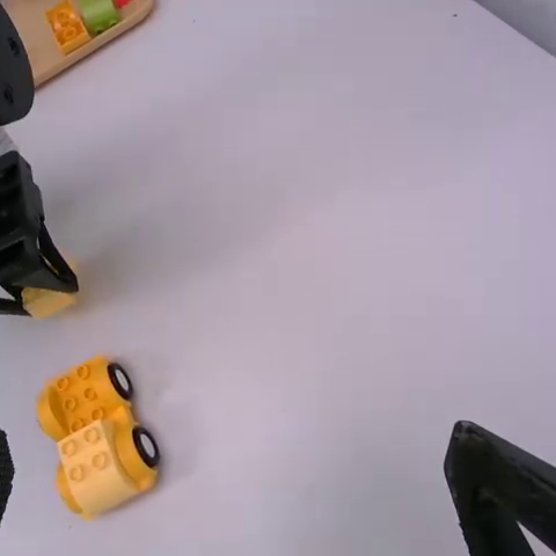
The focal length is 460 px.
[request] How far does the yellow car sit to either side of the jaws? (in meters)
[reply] left by 0.069 m
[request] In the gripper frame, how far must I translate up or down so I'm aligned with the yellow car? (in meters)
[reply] down by 0.137 m
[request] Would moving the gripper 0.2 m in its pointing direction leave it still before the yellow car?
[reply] no
